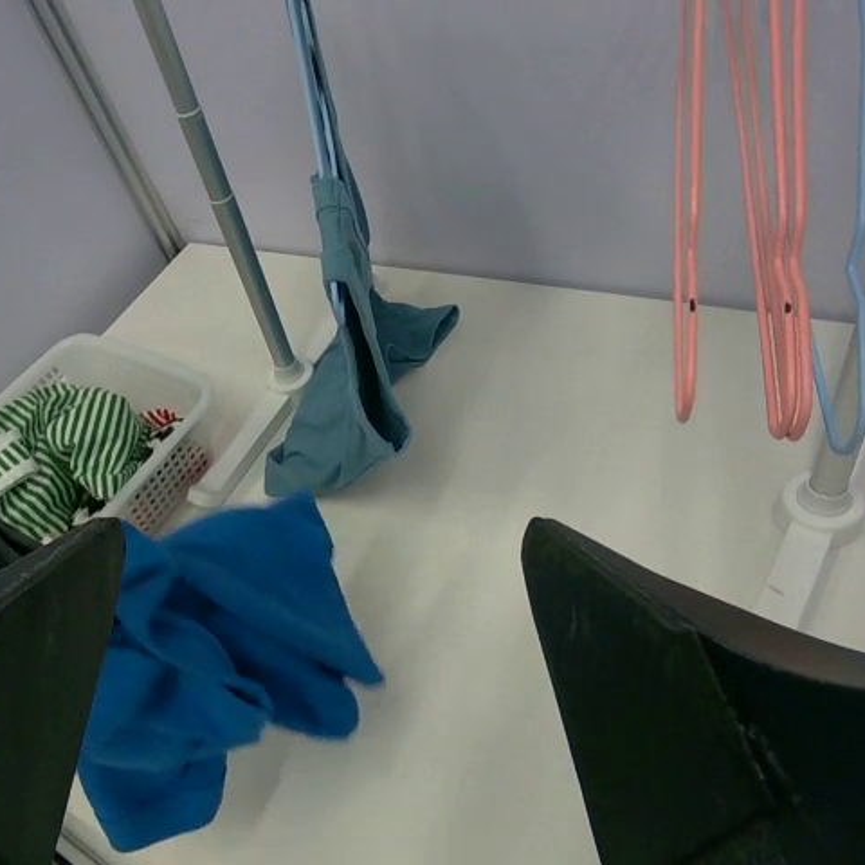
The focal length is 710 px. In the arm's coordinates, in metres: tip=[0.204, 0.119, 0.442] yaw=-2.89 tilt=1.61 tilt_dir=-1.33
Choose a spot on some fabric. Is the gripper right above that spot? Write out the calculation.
Fabric: at (236, 640)
Going straight down, the gripper lands: below the picture
Error right in the picture ≈ -0.119 m
Error up in the picture ≈ 0.103 m
Picture right, in the arm's axes = (cos(yaw), sin(yaw)) = (cos(-2.89), sin(-2.89)) = (-0.969, -0.249)
Picture up, in the arm's axes = (-sin(yaw), cos(yaw)) = (0.249, -0.969)
Move = error right × picture right + error up × picture up = -0.119 × (-0.969, -0.249) + 0.103 × (0.249, -0.969) = (0.141, -0.070) m
New position = tip + move = (0.204, 0.119) + (0.141, -0.070) = (0.345, 0.049) m
Distance to move = √(0.141² + (-0.070)²) = 0.157 m
Lined up (within 0.02 m)? 0.157 ≥ 0.02, so no
